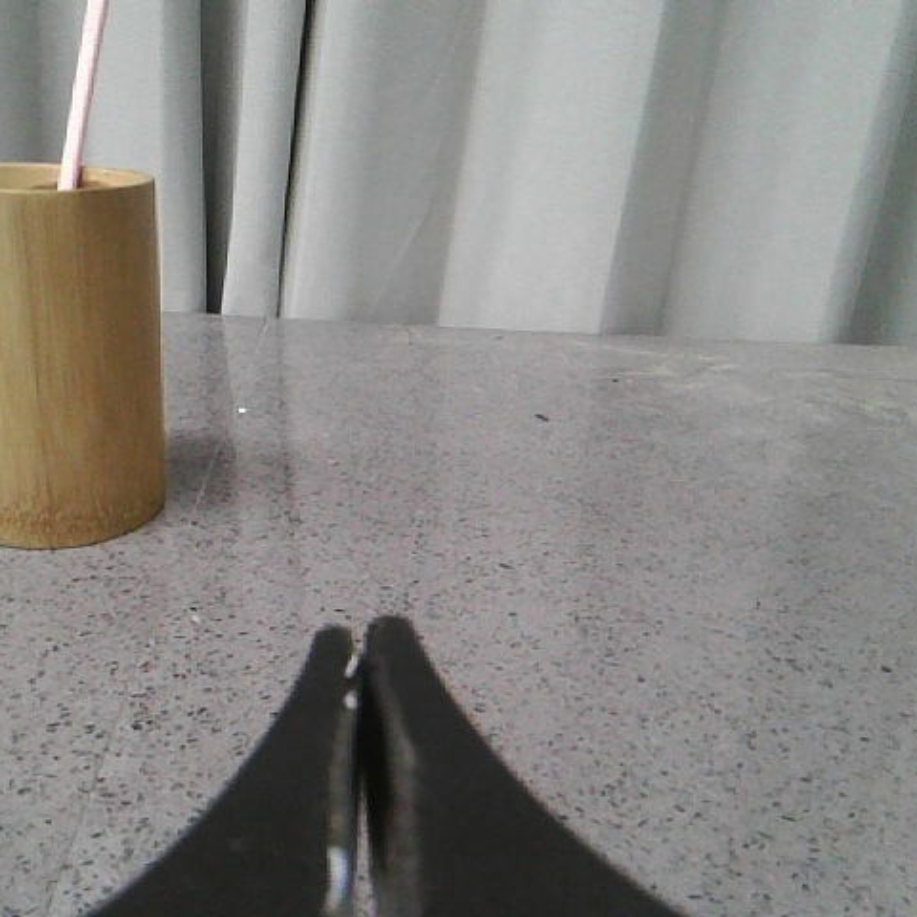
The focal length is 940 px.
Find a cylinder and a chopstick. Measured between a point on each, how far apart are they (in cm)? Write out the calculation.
Cylinder: at (44, 354), depth ≈ 31.7 cm
Chopstick: at (85, 92), depth ≈ 34.8 cm
Gap in the image plane ≈ 9.9 cm
Depth gap = 34.8 − 31.7 = 3.1 cm
Total distance = √(gap in the image plane² + depth gap²) = √(9.9² + 3.1²) = 10.4 cm
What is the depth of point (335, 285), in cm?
67.8
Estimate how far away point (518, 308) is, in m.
0.708
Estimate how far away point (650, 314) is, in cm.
71.2
